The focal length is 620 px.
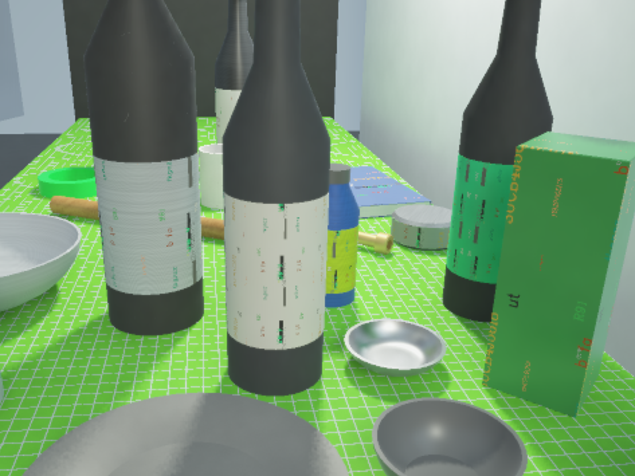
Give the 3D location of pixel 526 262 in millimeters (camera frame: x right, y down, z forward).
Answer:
(146, 17, 441)

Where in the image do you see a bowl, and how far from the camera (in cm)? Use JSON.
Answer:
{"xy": [395, 346], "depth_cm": 53.1}

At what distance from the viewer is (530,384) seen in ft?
1.523

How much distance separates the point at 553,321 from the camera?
441 millimetres

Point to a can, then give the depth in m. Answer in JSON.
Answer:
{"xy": [422, 227], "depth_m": 0.746}

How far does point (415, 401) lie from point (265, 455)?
4.06 inches

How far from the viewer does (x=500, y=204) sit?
0.548 m

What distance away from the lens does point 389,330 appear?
0.541 meters

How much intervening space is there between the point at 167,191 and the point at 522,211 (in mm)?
273

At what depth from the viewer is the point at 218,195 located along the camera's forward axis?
2.905ft

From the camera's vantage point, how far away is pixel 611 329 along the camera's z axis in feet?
2.227

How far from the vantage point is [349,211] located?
1.900 ft

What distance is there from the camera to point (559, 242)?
16.72 inches

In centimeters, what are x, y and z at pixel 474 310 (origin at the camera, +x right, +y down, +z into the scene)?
(14.6, 6.8, 58.7)

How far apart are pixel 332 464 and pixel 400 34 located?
3.781ft
